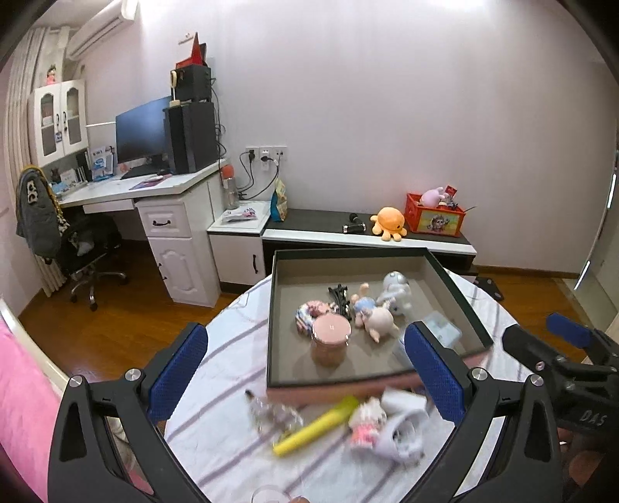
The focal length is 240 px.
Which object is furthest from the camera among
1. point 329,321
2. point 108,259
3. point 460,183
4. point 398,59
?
point 108,259

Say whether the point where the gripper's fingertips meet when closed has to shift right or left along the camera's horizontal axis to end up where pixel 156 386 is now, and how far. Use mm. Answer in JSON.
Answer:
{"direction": "left", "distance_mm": 49}

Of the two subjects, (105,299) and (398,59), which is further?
(105,299)

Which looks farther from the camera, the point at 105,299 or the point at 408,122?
the point at 105,299

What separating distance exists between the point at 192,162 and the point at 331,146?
0.762 metres

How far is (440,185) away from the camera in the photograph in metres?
1.276

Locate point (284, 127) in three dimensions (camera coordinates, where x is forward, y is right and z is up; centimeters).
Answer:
(121.8, -10.9, 72.5)

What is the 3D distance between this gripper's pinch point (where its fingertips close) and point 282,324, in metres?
0.215

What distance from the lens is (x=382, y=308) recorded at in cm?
30.3

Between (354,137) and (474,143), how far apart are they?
79.4cm

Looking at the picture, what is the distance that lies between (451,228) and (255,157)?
1226 millimetres

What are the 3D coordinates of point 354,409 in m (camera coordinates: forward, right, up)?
(0.212, 0.054, -0.165)

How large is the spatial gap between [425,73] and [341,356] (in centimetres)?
147.8

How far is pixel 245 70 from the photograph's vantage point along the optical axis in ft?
3.390

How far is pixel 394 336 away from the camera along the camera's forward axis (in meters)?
0.308

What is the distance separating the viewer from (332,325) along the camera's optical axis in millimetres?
267

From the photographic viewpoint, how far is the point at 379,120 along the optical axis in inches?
44.65

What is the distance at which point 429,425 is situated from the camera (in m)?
0.194

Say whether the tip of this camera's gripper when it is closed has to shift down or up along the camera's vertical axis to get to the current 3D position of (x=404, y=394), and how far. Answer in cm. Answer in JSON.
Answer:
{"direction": "down", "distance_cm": 11.4}

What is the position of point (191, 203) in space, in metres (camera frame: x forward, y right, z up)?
(1.006, -0.523, 0.239)

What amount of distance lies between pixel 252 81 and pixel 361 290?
132.6 cm

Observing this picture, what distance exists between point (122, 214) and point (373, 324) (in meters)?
2.233

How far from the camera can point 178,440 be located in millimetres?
175

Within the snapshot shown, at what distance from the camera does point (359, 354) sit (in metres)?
0.287

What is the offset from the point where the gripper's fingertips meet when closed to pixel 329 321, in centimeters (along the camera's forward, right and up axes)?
(14.0, 3.1, -4.3)

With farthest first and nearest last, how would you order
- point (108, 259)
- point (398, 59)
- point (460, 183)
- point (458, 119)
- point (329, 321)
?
point (108, 259), point (460, 183), point (458, 119), point (398, 59), point (329, 321)

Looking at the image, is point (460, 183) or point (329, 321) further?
point (460, 183)
